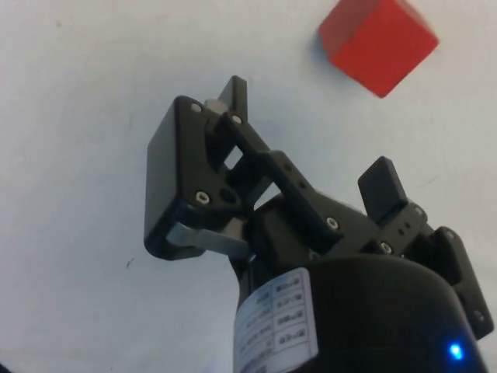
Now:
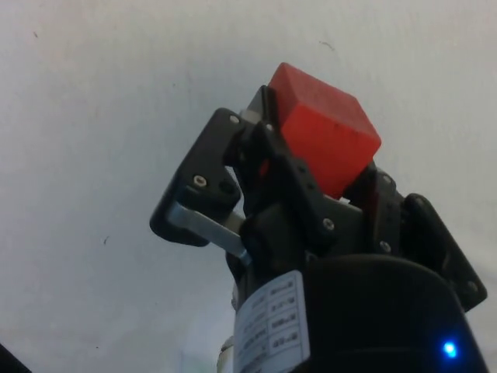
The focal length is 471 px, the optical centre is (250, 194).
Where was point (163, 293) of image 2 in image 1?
[191, 315]
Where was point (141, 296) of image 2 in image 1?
[166, 318]
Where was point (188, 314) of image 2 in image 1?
[217, 336]
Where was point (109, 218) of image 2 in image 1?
[136, 239]
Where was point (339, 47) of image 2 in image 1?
[445, 51]
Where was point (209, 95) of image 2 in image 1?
[273, 104]
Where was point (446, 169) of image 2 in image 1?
out of view
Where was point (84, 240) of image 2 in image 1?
[105, 261]
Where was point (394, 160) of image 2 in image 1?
[482, 183]
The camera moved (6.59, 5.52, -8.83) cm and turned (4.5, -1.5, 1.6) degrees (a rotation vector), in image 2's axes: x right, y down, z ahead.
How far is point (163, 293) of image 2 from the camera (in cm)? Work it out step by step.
Match in image 1: (191, 315)
Lens distortion: small
Corrected for the turn = (191, 315) rotated by (-4.5, 1.5, -1.6) degrees = (206, 356)
Parallax in y = 356 - 293 = 63 px
Pixels from centre = 356 - 194 = 162 px
Depth = (focal length * move down - pixels from centre * move ahead) / parallax = (471 * 5.52 - 162 * (-8.83)) / 63 = (2599.92 - (-1430.46)) / 63 = 4030.38 / 63 = 64.0 cm
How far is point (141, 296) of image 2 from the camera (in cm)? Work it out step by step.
Match in image 1: (166, 318)
Lens distortion: small
Corrected for the turn = (166, 318) rotated by (-4.5, 1.5, -1.6) degrees = (181, 360)
Parallax in y = 360 - 296 = 64 px
Pixels from centre = 360 - 194 = 166 px
Depth = (focal length * move down - pixels from centre * move ahead) / parallax = (471 * 5.52 - 166 * (-8.83)) / 64 = (2599.92 - (-1465.78)) / 64 = 4065.7 / 64 = 63.5 cm
